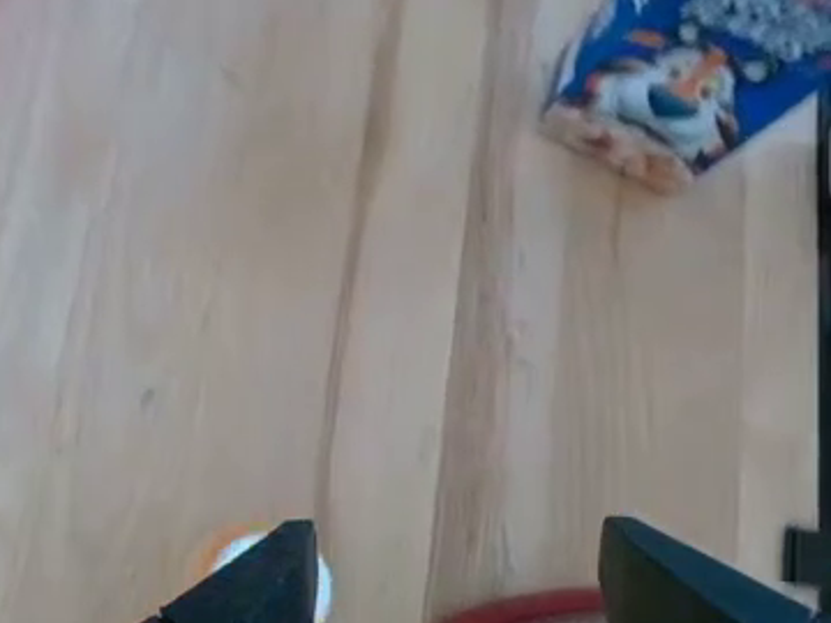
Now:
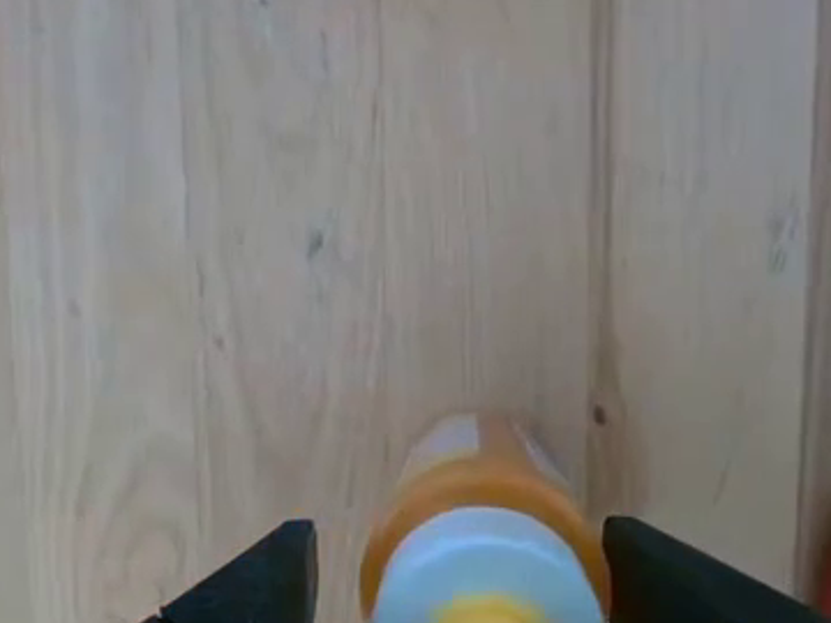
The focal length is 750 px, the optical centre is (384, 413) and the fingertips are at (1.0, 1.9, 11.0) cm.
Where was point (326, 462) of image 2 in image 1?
[122, 551]
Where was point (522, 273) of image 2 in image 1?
[279, 444]
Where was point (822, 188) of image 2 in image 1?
[449, 423]
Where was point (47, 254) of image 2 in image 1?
out of view
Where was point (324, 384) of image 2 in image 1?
[132, 494]
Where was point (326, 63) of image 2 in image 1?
[178, 290]
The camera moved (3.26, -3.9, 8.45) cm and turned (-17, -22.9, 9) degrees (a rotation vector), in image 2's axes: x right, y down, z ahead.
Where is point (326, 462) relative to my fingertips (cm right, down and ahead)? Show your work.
Same point in image 1: (122, 551)
Lens distortion: small
Without the rotation = (122, 551) rotated by (17, 22.9, -9) degrees = (440, 337)
Shift in y = 337 − 462 = -125 px
Pixels from centre = 337 − 413 = -76 px
Depth = (focal length × move down − pixels from centre × move ahead) / shift = (750 × (-3.9) − (-76) × 8.45) / (-125) = (-2925 − (-642.2)) / (-125) = -2282.8 / (-125) = 18.3 cm
Right of the camera = (x − centre x) × depth / focal length = (326 − 384) × 18.3 / 750 = -1.4 cm
Down from the camera = (y − centre y) × depth / focal length = (462 − 413) × 18.3 / 750 = 1.2 cm
From the fingertips = (right, down, depth) − fingertips = (-1.4, 1.2, 18.3) − (1.0, 1.9, 11.0) = (-2.4, -0.7, 7.3) cm
Between the fingers? no
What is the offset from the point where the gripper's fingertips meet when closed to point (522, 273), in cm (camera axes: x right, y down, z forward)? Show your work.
Same point in image 1: (279, 444)
Lens distortion: small
Without the rotation = (279, 444) rotated by (17, 22.9, -9) degrees = (574, 205)
Shift in y = 205 − 273 = -68 px
Pixels from centre = 205 − 413 = -208 px
Depth = (focal length × move down − pixels from centre × move ahead) / shift = (750 × (-3.9) − (-208) × 8.45) / (-68) = (-2925 − (-1757.6)) / (-68) = -1167.4 / (-68) = 17.2 cm
Right of the camera = (x − centre x) × depth / focal length = (522 − 384) × 17.2 / 750 = 3.2 cm
Down from the camera = (y − centre y) × depth / focal length = (273 − 413) × 17.2 / 750 = -3.2 cm
From the fingertips = (right, down, depth) − fingertips = (3.2, -3.2, 17.2) − (1.0, 1.9, 11.0) = (2.2, -5.1, 6.2) cm
Between the fingers? no
